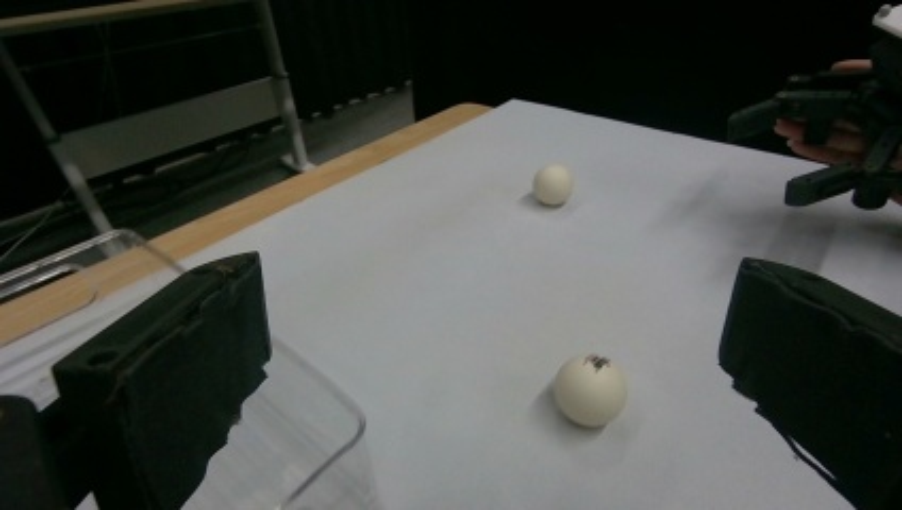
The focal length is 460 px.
(1) How much jaw opening does the white printed ping-pong ball at x=590, y=381 require (mm)? Don't use digits.
Solution: Thirty-nine millimetres
(2) distance camera the white printed ping-pong ball at x=590, y=381
Measure in mm. Don't use digits.
Solution: Two hundred fifty-one millimetres
